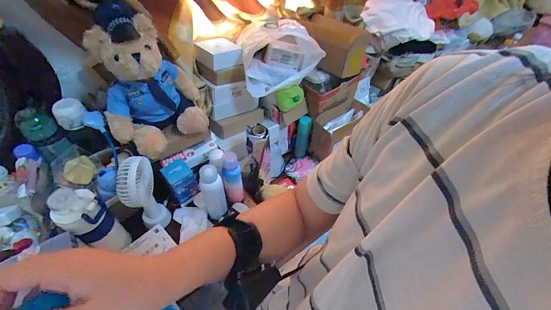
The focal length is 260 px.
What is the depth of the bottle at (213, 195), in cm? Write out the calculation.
Edge pixels: (207, 164), (219, 219)
True size ~ 13.0 cm
Size in the image = sqrt((219 - 207)**2 + (219 - 164)**2) = 56 px
Distance from the camera = focal length * true size / size in the image = 260 * 13.0 / 56 = 60.4 cm
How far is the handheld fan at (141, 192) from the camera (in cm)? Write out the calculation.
Edge pixels: (126, 158), (153, 227)
True size ~ 15.7 cm
Size in the image = sqrt((153 - 126)**2 + (227 - 158)**2) = 74 px
Distance from the camera = focal length * true size / size in the image = 260 * 15.7 / 74 = 55.2 cm
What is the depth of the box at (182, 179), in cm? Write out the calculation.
Edge pixels: (171, 162), (192, 198)
True size ~ 10.1 cm
Size in the image = sqrt((192 - 171)**2 + (198 - 162)**2) = 42 px
Distance from the camera = focal length * true size / size in the image = 260 * 10.1 / 42 = 62.5 cm
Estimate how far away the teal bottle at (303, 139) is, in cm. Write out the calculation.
Edge pixels: (306, 115), (298, 158)
True size ~ 15.9 cm
Size in the image = sqrt((306 - 298)**2 + (158 - 115)**2) = 44 px
Distance from the camera = focal length * true size / size in the image = 260 * 15.9 / 44 = 94.0 cm
